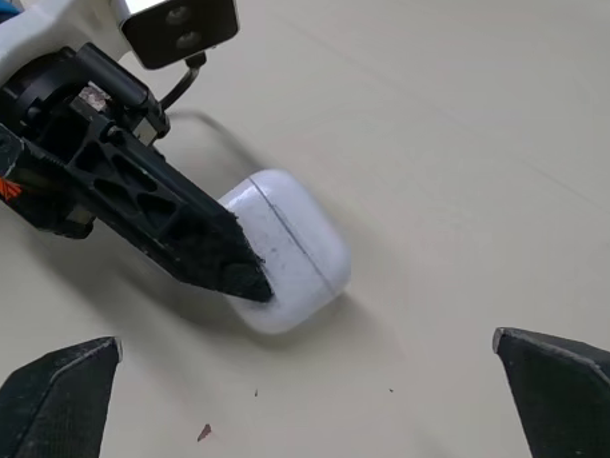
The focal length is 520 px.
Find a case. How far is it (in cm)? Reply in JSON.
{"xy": [290, 251], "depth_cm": 19.1}
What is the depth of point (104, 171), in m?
0.166
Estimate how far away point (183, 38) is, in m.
0.193
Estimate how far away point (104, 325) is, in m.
0.212
